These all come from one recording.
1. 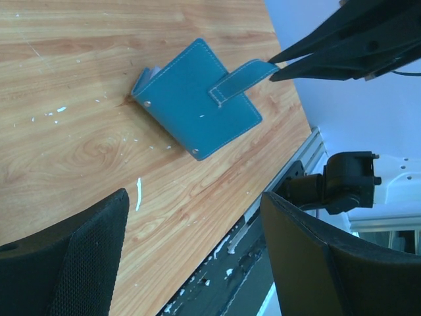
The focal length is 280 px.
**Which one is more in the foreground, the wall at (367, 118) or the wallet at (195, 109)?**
The wallet

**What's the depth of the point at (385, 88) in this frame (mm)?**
676 mm

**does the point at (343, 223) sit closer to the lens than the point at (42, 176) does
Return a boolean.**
False

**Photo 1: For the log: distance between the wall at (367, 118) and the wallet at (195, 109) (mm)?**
599 mm

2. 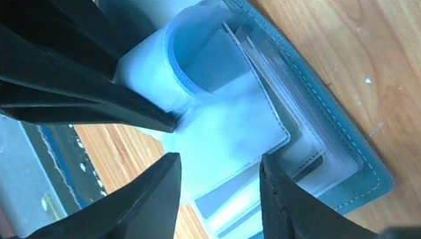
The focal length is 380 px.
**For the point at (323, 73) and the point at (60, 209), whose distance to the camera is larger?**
The point at (60, 209)

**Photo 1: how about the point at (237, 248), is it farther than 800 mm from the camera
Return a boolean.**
False

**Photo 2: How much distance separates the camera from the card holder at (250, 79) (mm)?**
149 mm

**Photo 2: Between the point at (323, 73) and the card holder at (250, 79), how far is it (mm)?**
28 mm

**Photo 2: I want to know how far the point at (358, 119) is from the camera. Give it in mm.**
133 mm

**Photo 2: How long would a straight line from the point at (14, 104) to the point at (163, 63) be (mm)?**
76 mm

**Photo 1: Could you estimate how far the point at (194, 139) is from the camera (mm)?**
296 mm

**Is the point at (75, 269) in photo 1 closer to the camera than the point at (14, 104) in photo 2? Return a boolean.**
True

